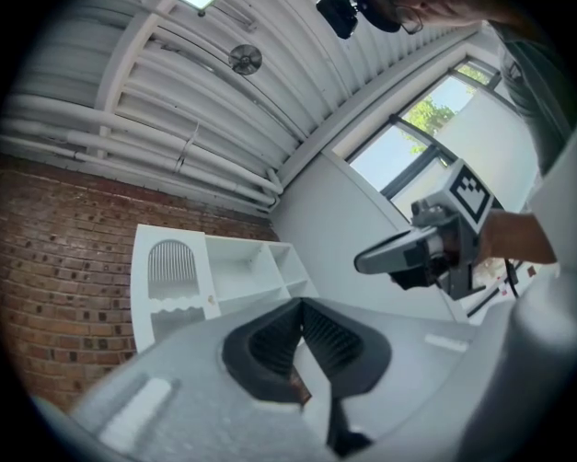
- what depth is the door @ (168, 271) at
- 42.4 cm
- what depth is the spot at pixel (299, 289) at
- 105.1 cm
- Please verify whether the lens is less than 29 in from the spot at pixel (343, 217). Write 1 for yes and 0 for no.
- 0
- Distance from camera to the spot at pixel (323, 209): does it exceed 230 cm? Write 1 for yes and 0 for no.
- 0
